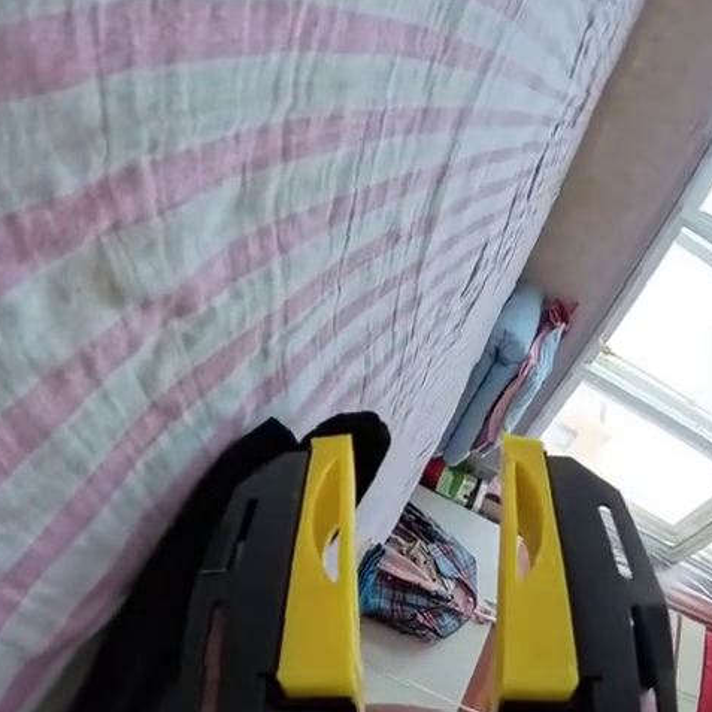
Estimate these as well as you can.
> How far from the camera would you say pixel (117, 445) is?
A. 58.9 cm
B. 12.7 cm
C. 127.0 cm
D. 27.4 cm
B
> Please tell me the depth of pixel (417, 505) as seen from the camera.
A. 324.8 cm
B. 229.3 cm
B
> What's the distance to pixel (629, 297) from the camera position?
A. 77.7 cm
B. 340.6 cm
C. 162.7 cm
C
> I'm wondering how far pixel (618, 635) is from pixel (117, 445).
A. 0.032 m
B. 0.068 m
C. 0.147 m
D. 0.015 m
C
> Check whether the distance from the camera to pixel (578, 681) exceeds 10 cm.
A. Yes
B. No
B
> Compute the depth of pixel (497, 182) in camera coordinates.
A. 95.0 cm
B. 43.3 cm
B
